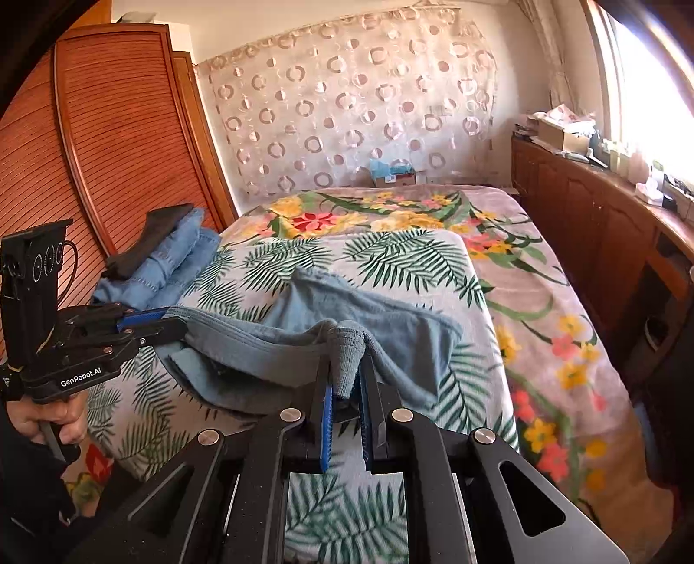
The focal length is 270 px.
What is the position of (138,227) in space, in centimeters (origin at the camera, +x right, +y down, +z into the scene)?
(-80.1, -26.8, 78.6)

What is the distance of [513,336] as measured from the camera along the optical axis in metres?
0.55

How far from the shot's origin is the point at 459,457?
6.3cm

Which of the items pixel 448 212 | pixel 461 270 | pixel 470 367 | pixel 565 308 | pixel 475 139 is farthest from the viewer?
pixel 475 139

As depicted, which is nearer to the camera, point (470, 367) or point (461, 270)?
point (470, 367)

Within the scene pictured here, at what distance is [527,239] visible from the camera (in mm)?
806

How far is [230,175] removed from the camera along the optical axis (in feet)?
6.77

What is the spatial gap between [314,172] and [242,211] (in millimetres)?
791

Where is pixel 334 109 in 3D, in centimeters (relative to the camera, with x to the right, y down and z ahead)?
(-9.6, -138.7, 164.0)

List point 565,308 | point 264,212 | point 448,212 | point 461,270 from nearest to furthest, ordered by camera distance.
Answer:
point 461,270, point 565,308, point 448,212, point 264,212

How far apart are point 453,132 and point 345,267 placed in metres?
1.86

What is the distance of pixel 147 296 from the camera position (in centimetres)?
33.9

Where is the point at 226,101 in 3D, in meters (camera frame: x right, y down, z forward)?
(-0.980, -1.593, 1.608)

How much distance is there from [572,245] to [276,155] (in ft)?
7.14

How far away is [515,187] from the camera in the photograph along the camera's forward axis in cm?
168.5

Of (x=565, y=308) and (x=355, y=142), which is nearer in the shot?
(x=565, y=308)

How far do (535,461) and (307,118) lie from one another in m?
2.23

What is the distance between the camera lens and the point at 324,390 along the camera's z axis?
0.09 meters

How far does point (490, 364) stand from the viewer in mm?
214

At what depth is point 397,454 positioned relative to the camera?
0.219 feet

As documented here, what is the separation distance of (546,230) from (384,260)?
5.256 ft

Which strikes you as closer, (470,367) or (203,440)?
(203,440)

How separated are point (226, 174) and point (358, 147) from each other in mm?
1173
